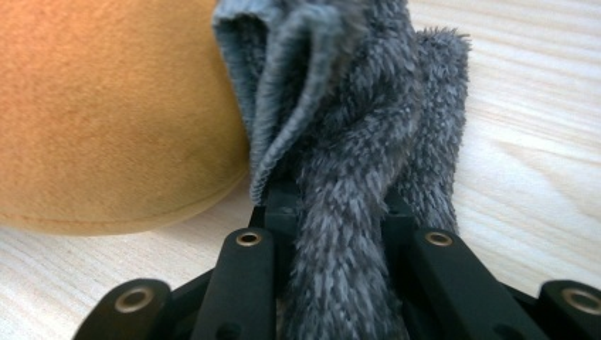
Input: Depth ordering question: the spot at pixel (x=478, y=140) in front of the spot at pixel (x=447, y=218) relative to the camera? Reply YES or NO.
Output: NO.
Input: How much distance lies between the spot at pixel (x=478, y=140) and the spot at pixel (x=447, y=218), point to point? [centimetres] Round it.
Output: Approximately 5 cm.
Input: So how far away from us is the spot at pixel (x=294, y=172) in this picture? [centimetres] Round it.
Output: Approximately 9 cm.
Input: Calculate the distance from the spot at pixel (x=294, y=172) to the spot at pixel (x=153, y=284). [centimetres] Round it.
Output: Approximately 5 cm.
